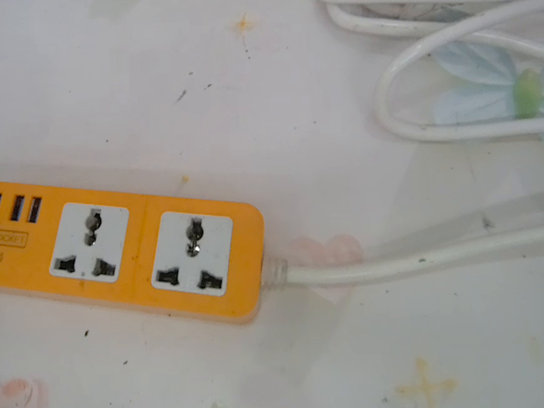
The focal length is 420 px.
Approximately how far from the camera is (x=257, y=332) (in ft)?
0.685

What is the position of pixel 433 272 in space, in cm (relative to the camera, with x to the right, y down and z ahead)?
(7.6, 3.1, 22.3)

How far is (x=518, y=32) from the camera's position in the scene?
26.5 cm

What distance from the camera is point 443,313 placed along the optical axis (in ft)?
0.710

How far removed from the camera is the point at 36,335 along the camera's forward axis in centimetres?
20.2

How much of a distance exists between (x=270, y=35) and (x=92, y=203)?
0.147 metres

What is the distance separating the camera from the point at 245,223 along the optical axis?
0.193m

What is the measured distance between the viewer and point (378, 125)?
9.70 inches

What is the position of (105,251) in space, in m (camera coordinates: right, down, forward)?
(-0.078, 0.021, 0.186)

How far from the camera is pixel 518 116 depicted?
9.84 inches

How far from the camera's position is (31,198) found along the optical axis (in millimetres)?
193

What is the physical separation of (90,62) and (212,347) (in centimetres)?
18.1

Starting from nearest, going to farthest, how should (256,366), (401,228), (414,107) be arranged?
(256,366), (401,228), (414,107)

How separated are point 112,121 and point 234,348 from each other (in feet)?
0.464

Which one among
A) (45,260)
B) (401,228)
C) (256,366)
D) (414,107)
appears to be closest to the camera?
(45,260)

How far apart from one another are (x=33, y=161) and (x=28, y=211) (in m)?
0.054

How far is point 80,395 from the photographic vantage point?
0.638 feet

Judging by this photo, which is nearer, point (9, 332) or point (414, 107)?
point (9, 332)

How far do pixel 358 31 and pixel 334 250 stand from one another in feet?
0.417

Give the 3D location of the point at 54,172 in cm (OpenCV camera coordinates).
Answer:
(-12.9, -1.7, 23.0)

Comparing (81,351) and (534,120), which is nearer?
(81,351)

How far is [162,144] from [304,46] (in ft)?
0.335
